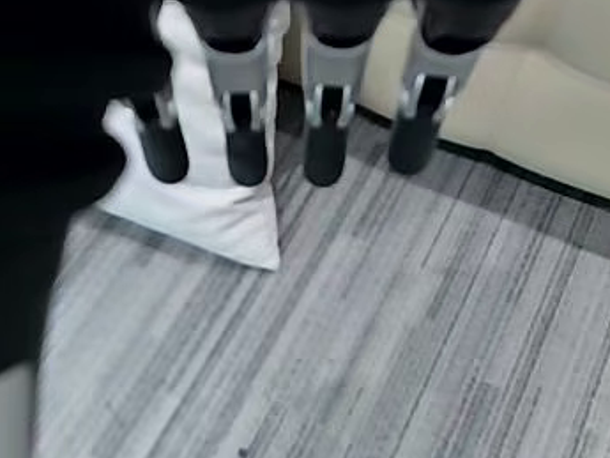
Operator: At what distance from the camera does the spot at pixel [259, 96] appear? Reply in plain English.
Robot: It's about 14.6 centimetres away.
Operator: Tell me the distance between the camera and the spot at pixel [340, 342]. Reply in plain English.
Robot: Depth: 66.9 centimetres.
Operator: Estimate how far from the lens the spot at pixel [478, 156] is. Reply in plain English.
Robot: Around 79.7 centimetres.
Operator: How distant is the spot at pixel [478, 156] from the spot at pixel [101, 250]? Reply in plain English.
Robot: It's about 53.3 centimetres.
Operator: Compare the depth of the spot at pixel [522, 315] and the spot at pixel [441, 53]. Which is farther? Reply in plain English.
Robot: The spot at pixel [522, 315], by depth.
